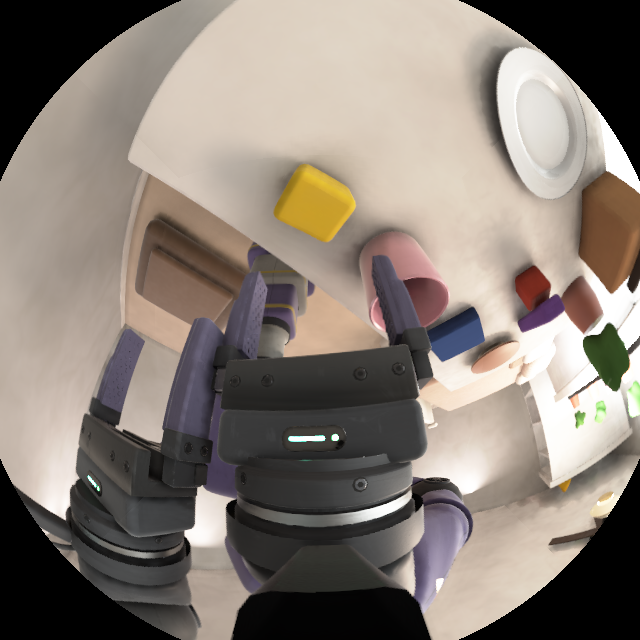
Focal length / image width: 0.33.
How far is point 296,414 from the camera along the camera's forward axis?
0.06 meters

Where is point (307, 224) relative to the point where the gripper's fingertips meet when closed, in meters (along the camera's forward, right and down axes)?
(0.039, -0.009, -0.052)

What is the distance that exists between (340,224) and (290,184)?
5.5cm

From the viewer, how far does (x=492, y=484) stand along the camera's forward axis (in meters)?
2.23

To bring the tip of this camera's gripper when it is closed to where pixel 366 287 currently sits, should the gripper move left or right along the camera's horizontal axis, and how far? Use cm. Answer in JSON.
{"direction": "right", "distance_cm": 5.1}

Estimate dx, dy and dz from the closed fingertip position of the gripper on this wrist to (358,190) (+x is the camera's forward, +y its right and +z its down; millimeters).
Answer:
(65, 43, -109)

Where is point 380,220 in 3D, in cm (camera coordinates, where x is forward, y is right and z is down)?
(21.9, 7.0, -11.6)

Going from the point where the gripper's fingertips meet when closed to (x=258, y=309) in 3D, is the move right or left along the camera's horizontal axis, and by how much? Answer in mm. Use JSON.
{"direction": "left", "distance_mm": 33}

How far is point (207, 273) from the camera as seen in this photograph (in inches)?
48.47

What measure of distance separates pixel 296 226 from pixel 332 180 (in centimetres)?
5.8

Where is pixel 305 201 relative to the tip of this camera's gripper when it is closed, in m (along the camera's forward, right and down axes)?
(0.023, -0.009, -0.066)

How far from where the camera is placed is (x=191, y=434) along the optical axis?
61 mm

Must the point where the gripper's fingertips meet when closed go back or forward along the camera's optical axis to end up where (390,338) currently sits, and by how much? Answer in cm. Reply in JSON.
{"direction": "back", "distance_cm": 3.3}

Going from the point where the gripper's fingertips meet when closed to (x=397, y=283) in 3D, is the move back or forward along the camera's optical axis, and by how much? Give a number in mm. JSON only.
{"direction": "back", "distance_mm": 27}

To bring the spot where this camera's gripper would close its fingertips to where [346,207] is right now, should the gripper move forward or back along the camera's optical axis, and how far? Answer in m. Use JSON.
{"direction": "forward", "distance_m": 0.027}

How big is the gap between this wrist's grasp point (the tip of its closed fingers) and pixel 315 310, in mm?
1600

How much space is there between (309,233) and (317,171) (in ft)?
0.20

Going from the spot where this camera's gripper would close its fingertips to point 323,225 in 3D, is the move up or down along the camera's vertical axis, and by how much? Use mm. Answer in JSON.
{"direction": "up", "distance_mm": 51}

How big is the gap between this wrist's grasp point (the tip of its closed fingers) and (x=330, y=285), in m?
0.17

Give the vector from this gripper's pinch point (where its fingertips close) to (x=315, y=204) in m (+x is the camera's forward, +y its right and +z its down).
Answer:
(0.025, -0.001, -0.064)
